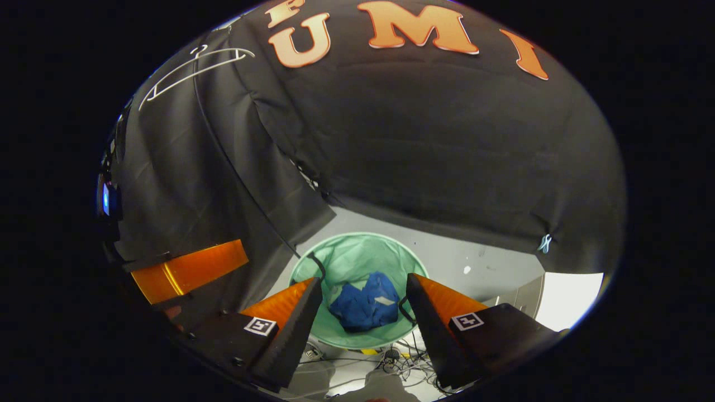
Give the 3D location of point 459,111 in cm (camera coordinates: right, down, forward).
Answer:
(38.6, -41.4, 52.2)

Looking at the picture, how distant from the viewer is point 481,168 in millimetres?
668

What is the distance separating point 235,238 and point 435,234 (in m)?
1.359

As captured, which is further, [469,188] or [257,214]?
[257,214]

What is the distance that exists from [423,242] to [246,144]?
1338mm

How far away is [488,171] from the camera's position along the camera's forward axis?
25.93 inches

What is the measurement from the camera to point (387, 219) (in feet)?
4.295

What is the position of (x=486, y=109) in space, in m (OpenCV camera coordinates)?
(0.478, -0.414, 0.450)

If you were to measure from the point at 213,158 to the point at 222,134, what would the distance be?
0.176 meters

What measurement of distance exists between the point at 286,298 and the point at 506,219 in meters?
1.148

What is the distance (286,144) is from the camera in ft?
3.544

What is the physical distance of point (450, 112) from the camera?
545 mm

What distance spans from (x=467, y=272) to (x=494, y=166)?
0.762 metres

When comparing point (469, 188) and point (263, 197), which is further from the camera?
point (263, 197)

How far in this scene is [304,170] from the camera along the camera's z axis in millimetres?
1236

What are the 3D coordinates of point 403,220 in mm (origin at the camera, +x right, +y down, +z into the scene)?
(310, 117, 1237)

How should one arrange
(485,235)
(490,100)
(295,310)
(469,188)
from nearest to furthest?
(295,310) < (490,100) < (469,188) < (485,235)

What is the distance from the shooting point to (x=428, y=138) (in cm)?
68.7

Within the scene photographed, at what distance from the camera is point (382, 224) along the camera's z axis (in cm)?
134.6

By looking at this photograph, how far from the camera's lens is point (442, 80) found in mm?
441

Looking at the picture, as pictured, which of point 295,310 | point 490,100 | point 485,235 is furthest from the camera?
point 485,235

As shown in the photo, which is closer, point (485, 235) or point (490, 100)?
point (490, 100)

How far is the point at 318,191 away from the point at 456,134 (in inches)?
41.93
